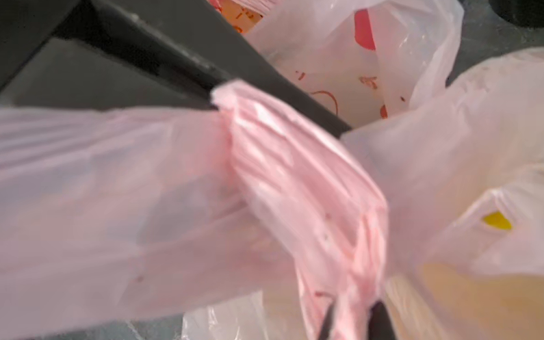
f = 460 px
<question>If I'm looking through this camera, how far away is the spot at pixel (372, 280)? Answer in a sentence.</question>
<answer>The spot at pixel (372, 280) is at a depth of 8.8cm.</answer>
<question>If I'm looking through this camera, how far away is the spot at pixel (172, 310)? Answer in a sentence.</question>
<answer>The spot at pixel (172, 310) is at a depth of 10.4cm.</answer>
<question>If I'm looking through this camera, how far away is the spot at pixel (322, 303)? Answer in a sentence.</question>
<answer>The spot at pixel (322, 303) is at a depth of 9.5cm.</answer>
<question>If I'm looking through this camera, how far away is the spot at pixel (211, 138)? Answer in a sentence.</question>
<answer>The spot at pixel (211, 138) is at a depth of 10.0cm.</answer>
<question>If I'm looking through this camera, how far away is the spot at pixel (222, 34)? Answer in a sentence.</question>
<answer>The spot at pixel (222, 34) is at a depth of 11.1cm.</answer>
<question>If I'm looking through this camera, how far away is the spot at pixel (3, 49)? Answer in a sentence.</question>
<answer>The spot at pixel (3, 49) is at a depth of 10.6cm.</answer>
